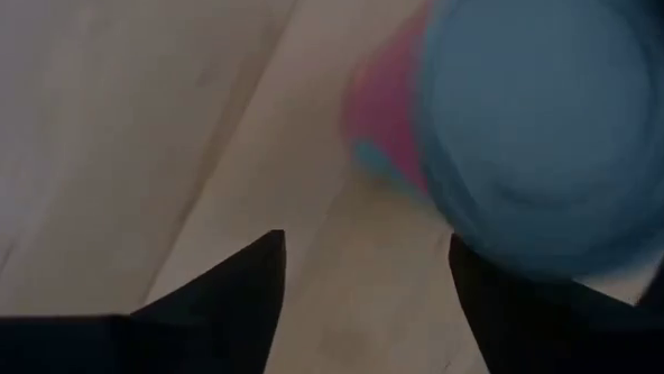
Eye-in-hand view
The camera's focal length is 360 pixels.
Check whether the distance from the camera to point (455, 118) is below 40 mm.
no
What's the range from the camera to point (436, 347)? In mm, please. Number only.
161
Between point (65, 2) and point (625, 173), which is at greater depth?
point (65, 2)
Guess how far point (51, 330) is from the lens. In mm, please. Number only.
35
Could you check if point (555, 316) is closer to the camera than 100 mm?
yes
